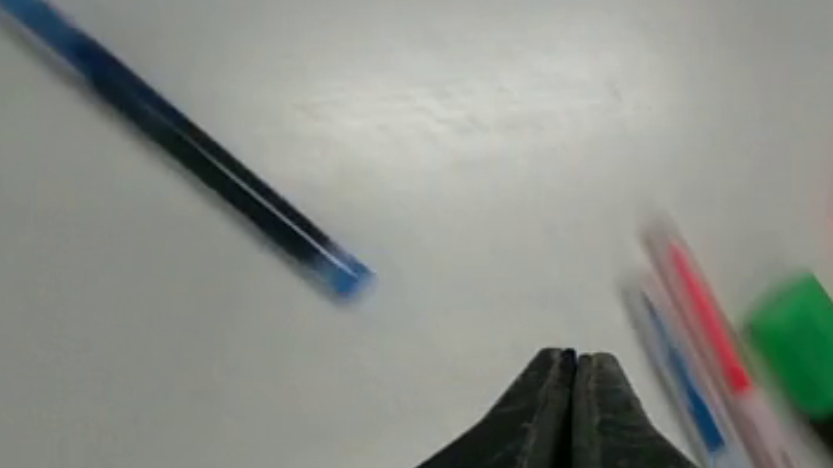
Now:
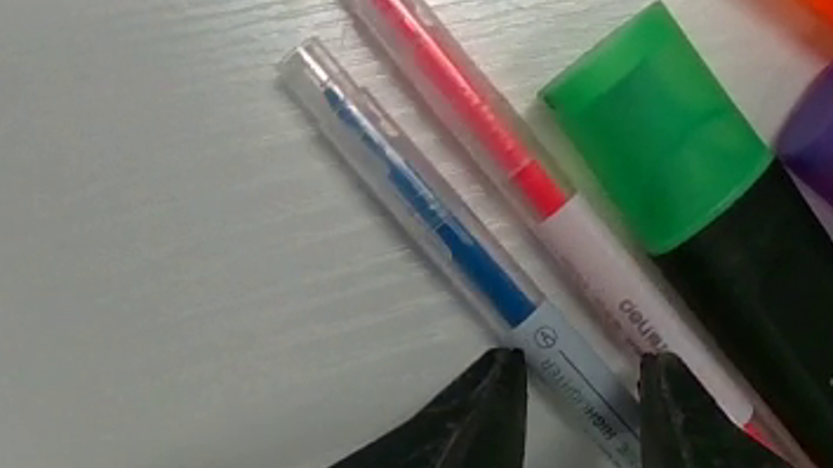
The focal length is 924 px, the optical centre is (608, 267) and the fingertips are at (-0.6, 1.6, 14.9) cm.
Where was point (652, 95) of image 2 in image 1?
[808, 326]
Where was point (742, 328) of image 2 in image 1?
out of view
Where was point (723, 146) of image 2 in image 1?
out of view
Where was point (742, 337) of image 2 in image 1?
out of view
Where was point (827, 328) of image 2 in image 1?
out of view
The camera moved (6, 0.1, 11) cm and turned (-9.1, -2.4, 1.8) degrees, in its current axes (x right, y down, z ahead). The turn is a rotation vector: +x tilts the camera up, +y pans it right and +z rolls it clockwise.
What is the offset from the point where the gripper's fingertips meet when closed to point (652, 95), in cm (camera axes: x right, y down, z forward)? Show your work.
In image 1: (808, 326)
Lens distortion: small
Corrected for the turn = (808, 326) rotated by (9.1, 2.4, -1.8) degrees = (849, 172)
Parallax in x = 849 - 652 = 197 px
Pixels from centre = 849 - 608 = 241 px
Depth = (focal length · move right - pixels from centre · move ahead) / parallax = (924 · 6 - 241 · 11) / 197 = (5544 - 2651) / 197 = 2893 / 197 = 14.7 cm
Right of the camera = (x - centre x) · depth / focal length = (652 - 608) · 14.7 / 924 = 0.7 cm
Down from the camera = (y - centre y) · depth / focal length = (95 - 267) · 14.7 / 924 = -2.7 cm
From the fingertips = (right, down, depth) - fingertips = (0.7, -2.7, 14.7) - (-0.6, 1.6, 14.9) = (1.3, -4.3, -0.2) cm
Between the fingers? no
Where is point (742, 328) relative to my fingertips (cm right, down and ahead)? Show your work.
In image 1: out of view, so can't triangulate
Depth by eye ≈ 15.1 cm
Right of the camera = (x - centre x) · depth / focal length = (742 - 608) · 15.1 / 924 = 2.2 cm
Down from the camera = (y - centre y) · depth / focal length = (328 - 267) · 15.1 / 924 = 1.0 cm
From the fingertips = (right, down, depth) - fingertips = (2.2, 1.0, 15.1) - (-0.6, 1.6, 14.9) = (2.8, -0.6, 0.2) cm
Between the fingers? maybe
